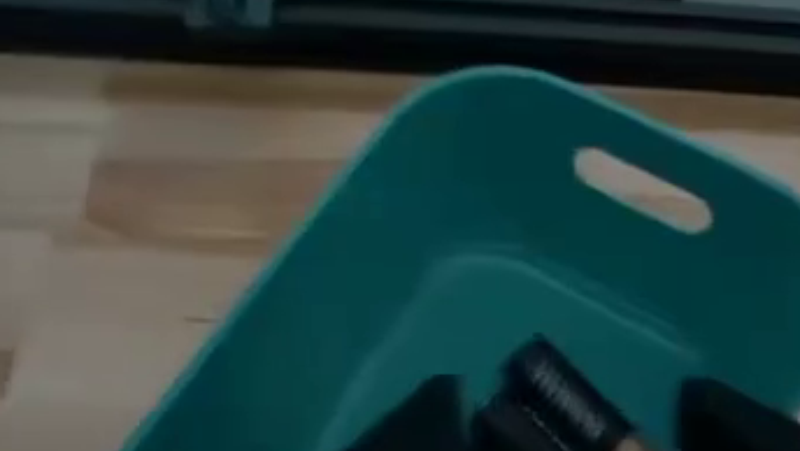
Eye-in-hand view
(1) What lateral offset do the fingertips have to make up to be aligned with the teal bin at pixel (452, 203)?
Solution: 0.9 inches left.
(2) Along the approach axis, how far is the teal bin at pixel (452, 203) ahead of the jaws?
Solution: 3.3 inches.
(3) How far above or below the gripper's pointing line does the teal bin at pixel (452, 203) sit in the in-hand camera?
Solution: 0.4 inches up.
